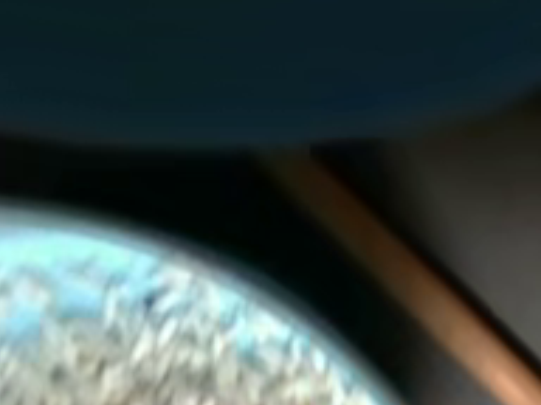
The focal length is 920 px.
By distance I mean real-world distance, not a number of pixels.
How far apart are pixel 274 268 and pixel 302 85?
0.06 meters

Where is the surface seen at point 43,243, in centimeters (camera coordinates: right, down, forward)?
(-3.2, 0.6, 14.8)

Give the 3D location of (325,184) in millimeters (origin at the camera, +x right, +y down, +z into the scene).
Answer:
(9, -3, 144)

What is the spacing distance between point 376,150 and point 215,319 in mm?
36

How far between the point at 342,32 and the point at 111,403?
7.2 centimetres

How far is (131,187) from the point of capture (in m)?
0.15

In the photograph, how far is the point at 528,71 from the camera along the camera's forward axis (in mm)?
86

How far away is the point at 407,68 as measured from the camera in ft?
0.31

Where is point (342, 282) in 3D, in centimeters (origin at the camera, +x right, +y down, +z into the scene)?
(1.2, 1.3, 15.0)

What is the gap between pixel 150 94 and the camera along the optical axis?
9.9 cm

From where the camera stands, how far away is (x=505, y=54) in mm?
91

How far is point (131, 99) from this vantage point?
9.8 centimetres

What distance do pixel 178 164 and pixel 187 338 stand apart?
27 mm

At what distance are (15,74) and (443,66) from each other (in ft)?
0.14

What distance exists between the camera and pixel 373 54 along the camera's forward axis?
10.0 centimetres

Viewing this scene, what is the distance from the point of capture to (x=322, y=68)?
3.92 inches

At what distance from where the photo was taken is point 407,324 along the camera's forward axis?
15.0 centimetres

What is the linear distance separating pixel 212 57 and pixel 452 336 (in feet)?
0.21
